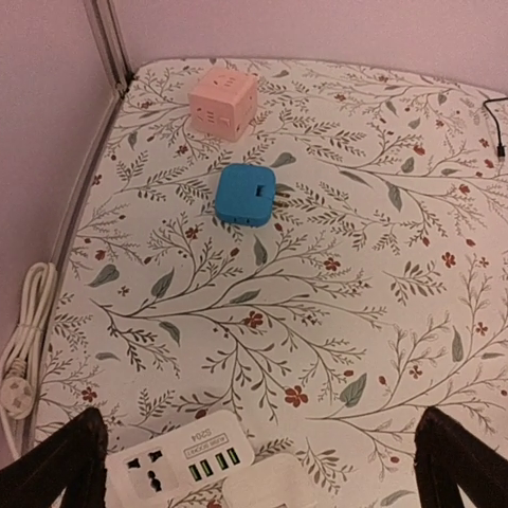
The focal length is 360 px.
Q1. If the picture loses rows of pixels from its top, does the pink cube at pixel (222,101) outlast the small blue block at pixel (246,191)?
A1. No

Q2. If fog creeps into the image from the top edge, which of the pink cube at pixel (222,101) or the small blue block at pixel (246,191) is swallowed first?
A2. The pink cube

